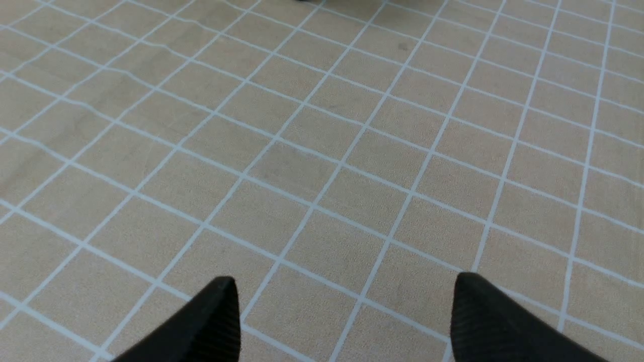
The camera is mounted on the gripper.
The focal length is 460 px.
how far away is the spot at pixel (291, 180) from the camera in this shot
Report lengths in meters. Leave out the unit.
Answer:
0.278
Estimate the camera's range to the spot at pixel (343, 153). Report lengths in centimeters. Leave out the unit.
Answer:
29.6
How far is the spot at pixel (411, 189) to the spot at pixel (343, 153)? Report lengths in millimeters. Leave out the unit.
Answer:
50
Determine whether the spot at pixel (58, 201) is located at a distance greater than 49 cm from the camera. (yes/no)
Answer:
No
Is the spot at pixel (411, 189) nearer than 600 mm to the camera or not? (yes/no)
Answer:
Yes
